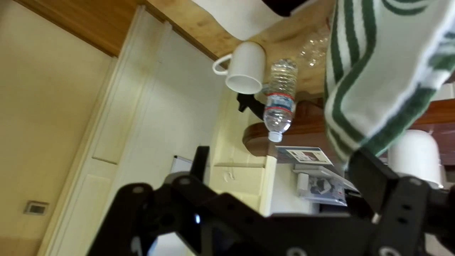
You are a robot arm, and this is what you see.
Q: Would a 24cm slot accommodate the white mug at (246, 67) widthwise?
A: Yes.
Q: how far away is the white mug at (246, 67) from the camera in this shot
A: The camera is 54.7cm from the white mug at (246, 67).
